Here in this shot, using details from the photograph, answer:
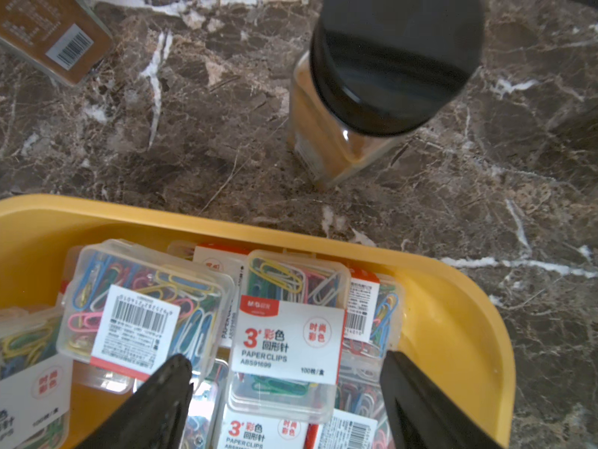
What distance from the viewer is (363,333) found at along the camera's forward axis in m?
0.143

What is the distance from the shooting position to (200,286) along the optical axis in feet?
0.383

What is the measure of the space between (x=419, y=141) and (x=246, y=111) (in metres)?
0.118

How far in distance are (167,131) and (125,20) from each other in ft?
0.238

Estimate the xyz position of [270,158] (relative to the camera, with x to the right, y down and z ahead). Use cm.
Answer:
(-1.9, -4.1, 16.6)

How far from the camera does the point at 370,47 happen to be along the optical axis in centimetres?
6.3

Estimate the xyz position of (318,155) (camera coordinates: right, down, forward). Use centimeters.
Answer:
(0.9, -3.0, 11.5)

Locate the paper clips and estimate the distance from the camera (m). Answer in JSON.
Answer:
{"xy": [145, 310], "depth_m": 0.111}

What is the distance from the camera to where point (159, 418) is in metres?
0.074

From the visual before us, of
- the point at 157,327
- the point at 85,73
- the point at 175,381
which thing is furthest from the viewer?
the point at 85,73

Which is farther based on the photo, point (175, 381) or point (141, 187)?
point (141, 187)

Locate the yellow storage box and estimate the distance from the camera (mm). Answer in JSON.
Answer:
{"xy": [453, 318], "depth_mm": 128}

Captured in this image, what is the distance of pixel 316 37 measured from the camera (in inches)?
2.63

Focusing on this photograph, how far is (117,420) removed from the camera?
61 mm

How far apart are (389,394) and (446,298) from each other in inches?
2.16

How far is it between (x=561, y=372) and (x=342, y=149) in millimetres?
227

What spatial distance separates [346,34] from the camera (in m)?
0.063

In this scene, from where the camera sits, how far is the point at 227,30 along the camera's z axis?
162mm

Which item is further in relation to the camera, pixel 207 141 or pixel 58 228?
pixel 207 141
